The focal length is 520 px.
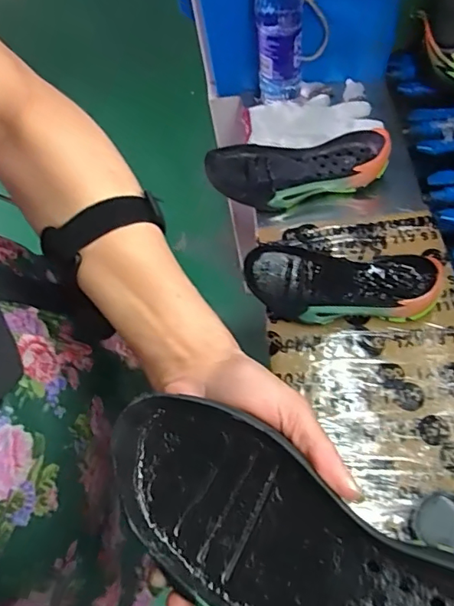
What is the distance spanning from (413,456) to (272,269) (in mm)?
273

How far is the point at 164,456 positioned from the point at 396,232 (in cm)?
49.6

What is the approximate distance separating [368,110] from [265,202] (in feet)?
0.80

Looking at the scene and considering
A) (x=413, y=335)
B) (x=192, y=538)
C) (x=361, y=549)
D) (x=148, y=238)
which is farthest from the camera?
(x=413, y=335)

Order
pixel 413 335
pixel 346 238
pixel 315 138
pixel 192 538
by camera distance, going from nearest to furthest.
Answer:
pixel 192 538, pixel 413 335, pixel 346 238, pixel 315 138

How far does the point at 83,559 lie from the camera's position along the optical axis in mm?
403

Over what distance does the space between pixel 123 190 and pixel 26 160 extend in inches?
2.46

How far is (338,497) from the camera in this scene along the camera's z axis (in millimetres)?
243

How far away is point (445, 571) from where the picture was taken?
0.707 feet

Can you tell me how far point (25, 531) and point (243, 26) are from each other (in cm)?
74.7

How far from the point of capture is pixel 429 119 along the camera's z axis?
79.7 cm

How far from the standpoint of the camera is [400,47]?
0.83 m

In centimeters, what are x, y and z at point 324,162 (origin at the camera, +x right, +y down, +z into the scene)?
(14.2, -19.7, 71.8)

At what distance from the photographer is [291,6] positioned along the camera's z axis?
0.71 m

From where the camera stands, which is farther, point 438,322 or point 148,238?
point 438,322

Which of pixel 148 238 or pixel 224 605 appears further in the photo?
pixel 148 238

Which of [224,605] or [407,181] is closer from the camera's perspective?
[224,605]

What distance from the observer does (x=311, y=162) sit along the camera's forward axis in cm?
71.8

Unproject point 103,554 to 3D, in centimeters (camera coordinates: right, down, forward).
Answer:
(-9.8, 20.8, 43.5)

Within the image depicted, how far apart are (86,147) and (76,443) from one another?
0.671ft

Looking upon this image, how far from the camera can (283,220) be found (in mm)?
715

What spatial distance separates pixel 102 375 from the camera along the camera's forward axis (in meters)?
0.43

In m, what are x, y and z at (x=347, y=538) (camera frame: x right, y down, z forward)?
(0.060, 0.114, 0.241)
